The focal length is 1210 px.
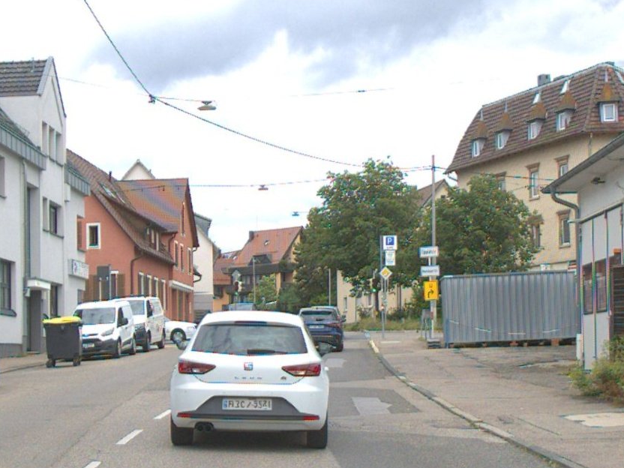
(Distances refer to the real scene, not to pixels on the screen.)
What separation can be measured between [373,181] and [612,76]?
16267 millimetres

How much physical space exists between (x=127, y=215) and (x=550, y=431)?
54.0m

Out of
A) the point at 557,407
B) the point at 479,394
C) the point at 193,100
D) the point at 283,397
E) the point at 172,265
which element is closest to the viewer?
the point at 283,397

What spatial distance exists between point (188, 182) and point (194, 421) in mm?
65740

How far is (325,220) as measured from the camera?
79.8m

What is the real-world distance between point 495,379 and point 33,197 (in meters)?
25.5

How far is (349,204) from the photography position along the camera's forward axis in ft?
262

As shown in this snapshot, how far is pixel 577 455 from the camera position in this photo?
12.5 m

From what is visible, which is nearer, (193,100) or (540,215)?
(193,100)

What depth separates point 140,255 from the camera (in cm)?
6486

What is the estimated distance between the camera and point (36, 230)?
44.9 m

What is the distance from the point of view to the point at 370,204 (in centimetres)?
7851

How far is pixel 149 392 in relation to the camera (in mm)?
21488

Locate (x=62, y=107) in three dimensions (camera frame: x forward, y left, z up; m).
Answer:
(48.71, 10.03, 4.85)

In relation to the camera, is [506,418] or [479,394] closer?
[506,418]

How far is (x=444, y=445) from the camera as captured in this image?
1377cm

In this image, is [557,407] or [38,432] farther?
[557,407]

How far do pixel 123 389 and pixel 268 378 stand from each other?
1070cm

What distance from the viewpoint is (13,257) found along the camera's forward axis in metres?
41.1

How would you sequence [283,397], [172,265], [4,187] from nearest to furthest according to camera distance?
1. [283,397]
2. [4,187]
3. [172,265]

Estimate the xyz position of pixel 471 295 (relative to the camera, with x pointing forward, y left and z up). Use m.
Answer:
(38.53, -5.03, -1.88)

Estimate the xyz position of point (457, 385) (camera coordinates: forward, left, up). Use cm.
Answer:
(2261, -270, -271)

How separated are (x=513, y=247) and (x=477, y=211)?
129 inches
